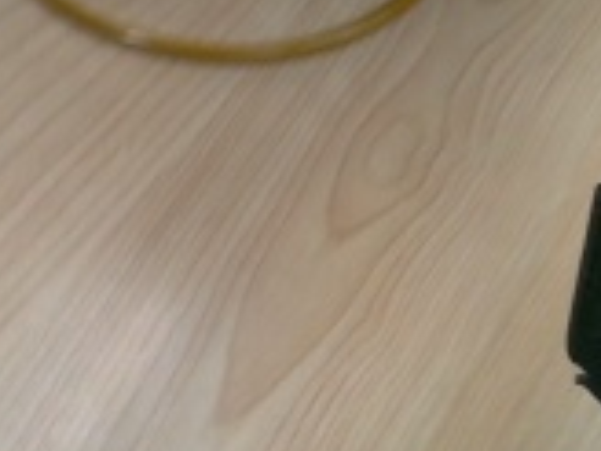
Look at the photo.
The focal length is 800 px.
Query: Which is nearer to us in this shot, the surface at (588,100) or the surface at (459,357)?
Result: The surface at (459,357)
Query: i need the depth for the surface at (459,60)
Result: ~25.2 cm
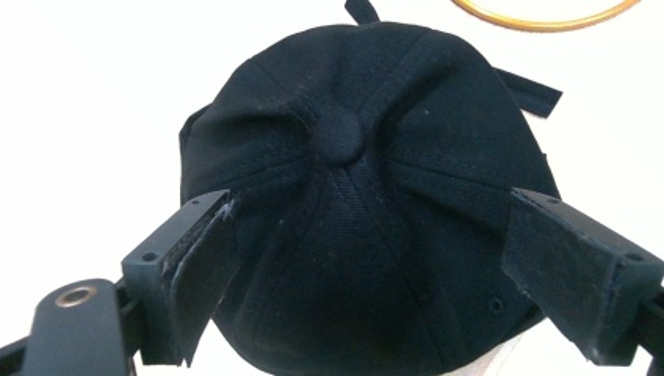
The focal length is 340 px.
Query: Which is nearer to us in this shot, the surface at (503,65) or the surface at (166,30)?
Result: The surface at (503,65)
Query: i need the depth for the surface at (487,27)
Result: ~22.6 cm
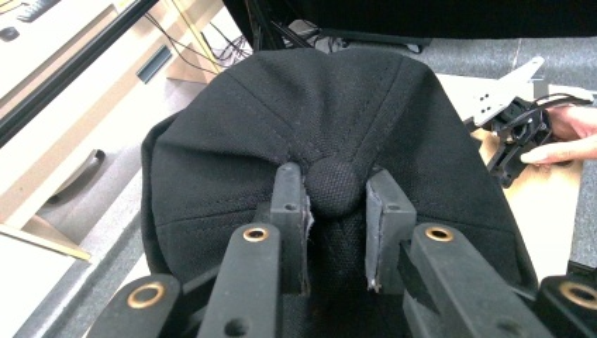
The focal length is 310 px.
Query: Which is nearer to us in this shot, the surface at (118,228) or the surface at (431,235)?
Result: The surface at (431,235)
Query: i need the depth for the surface at (185,83)
Result: ~204.9 cm
